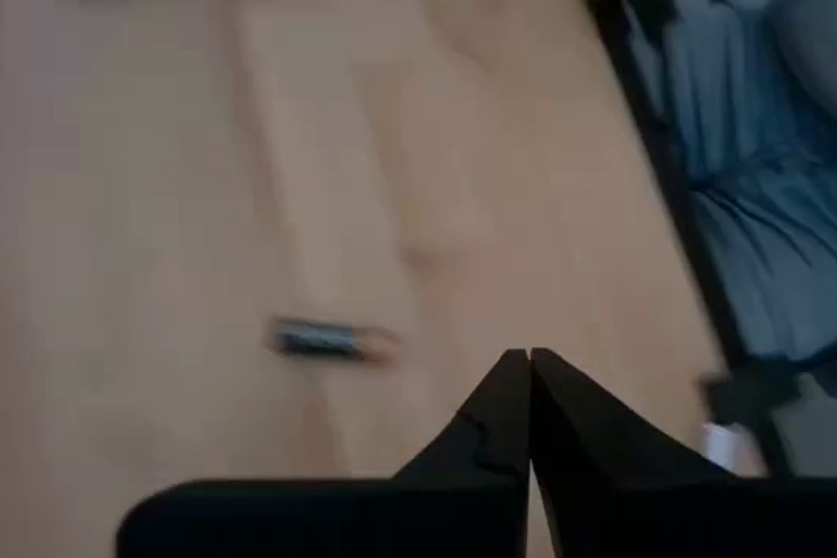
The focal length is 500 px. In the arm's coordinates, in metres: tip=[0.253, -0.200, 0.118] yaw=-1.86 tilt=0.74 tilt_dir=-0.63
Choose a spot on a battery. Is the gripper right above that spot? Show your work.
Battery: at (327, 340)
Where the gripper would land: (425, 415)
Offset right in the image ~ -0.044 m
Offset up in the image ~ 0.028 m
Image right, in the arm's axes = (cos(yaw), sin(yaw)) = (cos(-1.86), sin(-1.86)) = (-0.285, -0.958)
Image up, in the arm's axes = (-sin(yaw), cos(yaw)) = (0.958, -0.285)
Move = offset right * image right + offset up * image up = -0.044 * (-0.285, -0.958) + 0.028 * (0.958, -0.285) = (0.039, 0.034) m
New position = tip + move = (0.253, -0.200) + (0.039, 0.034) = (0.292, -0.166) m
Length of the move = sqrt(0.039**2 + 0.034**2) = 0.052 m
Lined up (within 0.02 m)? 0.052 >= 0.02, so no
